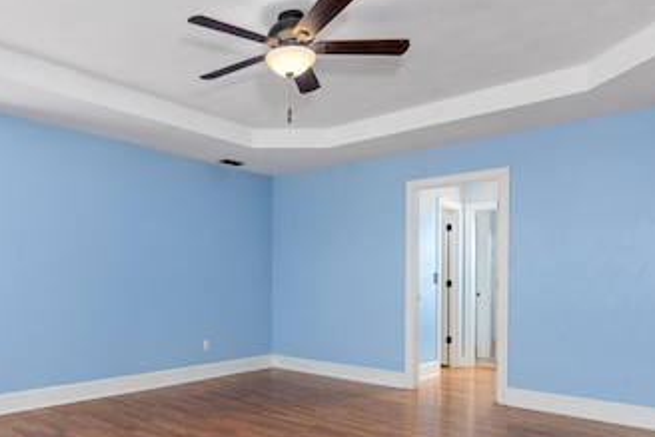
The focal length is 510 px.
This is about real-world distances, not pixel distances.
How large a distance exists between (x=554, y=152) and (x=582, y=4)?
2.00 metres

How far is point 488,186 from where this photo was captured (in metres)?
8.03

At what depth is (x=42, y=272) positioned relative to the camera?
162 inches

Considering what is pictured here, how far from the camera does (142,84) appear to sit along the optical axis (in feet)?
13.5

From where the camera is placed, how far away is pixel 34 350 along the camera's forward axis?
396 cm

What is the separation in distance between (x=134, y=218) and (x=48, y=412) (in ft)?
6.93

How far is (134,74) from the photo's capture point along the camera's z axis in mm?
3904

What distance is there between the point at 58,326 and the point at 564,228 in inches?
183

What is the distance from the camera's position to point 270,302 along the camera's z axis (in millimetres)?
6809

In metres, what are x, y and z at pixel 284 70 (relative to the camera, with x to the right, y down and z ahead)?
(-0.28, -0.80, 2.98)

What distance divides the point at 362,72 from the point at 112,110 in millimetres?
1994

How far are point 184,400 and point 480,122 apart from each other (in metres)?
3.69

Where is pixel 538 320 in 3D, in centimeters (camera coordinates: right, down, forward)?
(184, 99, 520)

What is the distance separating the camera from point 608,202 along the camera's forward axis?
506 cm

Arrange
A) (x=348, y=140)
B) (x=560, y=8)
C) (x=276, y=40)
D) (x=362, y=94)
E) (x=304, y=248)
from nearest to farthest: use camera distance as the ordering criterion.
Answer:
1. (x=276, y=40)
2. (x=560, y=8)
3. (x=362, y=94)
4. (x=348, y=140)
5. (x=304, y=248)

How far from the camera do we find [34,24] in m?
3.03

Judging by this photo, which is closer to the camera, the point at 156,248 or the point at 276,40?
the point at 276,40

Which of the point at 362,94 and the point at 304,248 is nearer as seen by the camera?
the point at 362,94

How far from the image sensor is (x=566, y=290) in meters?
5.13

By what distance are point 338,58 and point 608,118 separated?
255 centimetres

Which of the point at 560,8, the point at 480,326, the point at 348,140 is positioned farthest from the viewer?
the point at 480,326

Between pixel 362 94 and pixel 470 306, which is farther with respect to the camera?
pixel 470 306

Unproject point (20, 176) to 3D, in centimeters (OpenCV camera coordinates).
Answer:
(-267, -39, 403)
